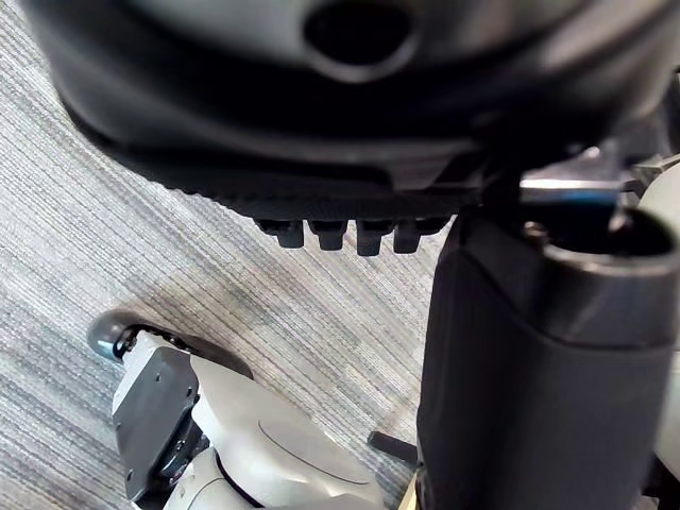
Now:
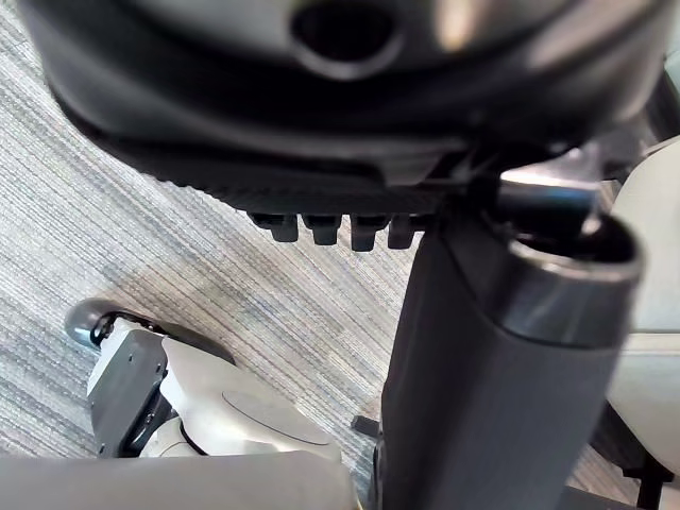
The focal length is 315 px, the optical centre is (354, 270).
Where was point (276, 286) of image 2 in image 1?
[294, 298]
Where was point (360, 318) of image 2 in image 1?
[377, 330]
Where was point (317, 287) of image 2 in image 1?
[334, 299]
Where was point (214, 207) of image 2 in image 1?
[234, 219]
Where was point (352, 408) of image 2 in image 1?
[368, 423]
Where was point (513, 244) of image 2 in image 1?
moved
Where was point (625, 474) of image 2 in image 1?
[644, 493]
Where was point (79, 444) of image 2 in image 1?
[97, 458]
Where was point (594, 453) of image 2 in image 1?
hidden
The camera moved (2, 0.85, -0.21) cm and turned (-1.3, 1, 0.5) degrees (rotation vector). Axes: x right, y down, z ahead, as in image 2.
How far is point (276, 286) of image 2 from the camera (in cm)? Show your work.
Match in image 1: (294, 298)
Lens distortion: small
Without the rotation = (294, 298) rotated by (1.3, -1, -0.5) degrees = (289, 291)
Parallax in x = 289 − 276 = 13 px
Pixels from centre = 289 − 354 = -65 px
Depth = (focal length × move right − pixels from centre × move ahead) / parallax = (315 × 2 − (-65) × (-0.21)) / 13 = (630 − 13.65) / 13 = 616.35 / 13 = 47.4 cm
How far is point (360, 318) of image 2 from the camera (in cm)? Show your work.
Match in image 1: (377, 330)
Lens distortion: small
Without the rotation = (377, 330) rotated by (1.3, -1, -0.5) degrees = (372, 322)
Parallax in x = 372 − 360 = 12 px
Pixels from centre = 372 − 354 = 18 px
Depth = (focal length × move right − pixels from centre × move ahead) / parallax = (315 × 2 − 18 × (-0.21)) / 12 = (630 − (-3.78)) / 12 = 633.78 / 12 = 52.8 cm
